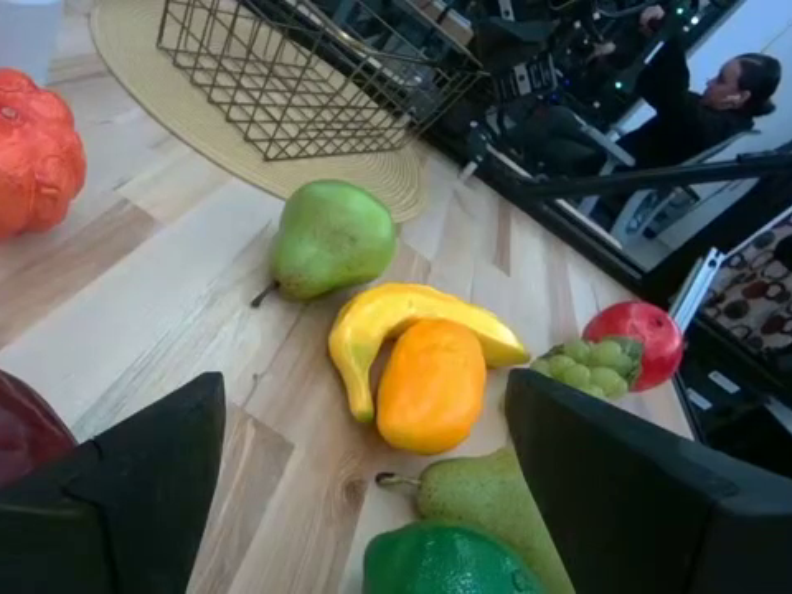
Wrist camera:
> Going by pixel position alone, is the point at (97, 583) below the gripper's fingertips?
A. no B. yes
B.
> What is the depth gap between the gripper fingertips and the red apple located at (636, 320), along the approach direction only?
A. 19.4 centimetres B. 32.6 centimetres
B.
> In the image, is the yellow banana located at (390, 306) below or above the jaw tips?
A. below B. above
B.
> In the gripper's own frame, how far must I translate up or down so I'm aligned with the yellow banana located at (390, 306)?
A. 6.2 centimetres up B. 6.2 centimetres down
B.
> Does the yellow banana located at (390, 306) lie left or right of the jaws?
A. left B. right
B.
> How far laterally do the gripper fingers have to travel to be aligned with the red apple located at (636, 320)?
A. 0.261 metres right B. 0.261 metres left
A.
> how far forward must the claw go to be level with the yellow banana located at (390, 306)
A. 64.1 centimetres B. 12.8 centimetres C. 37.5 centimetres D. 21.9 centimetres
D.
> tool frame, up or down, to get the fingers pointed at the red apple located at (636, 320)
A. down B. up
A.
